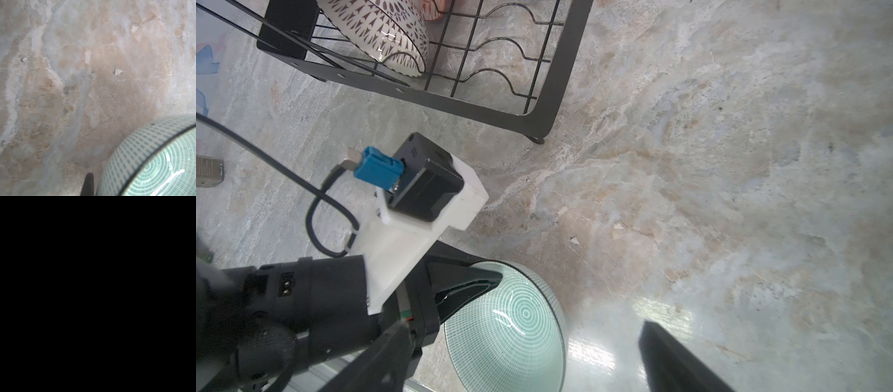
Checking: how far is the spot at pixel 69,22 from my camera right now?
4.5 inches.

The spot at pixel 102,178 and the spot at pixel 15,147: which one is nearer to the camera?
The spot at pixel 102,178.

how far away is the spot at pixel 146,185 from the camera in this shot
4.4 inches.

Estimate the real-world distance between the spot at pixel 102,178 and the spot at pixel 8,161.
2.7 inches.

depth of the spot at pixel 8,161
3.9 inches.

Depth estimate for the spot at pixel 64,137, please.
4.5 inches.

What's the z-distance of the spot at pixel 90,78 from the camera?
4.8 inches.

Distance between the spot at pixel 146,185 and the spot at pixel 90,78 please
3.6 inches.

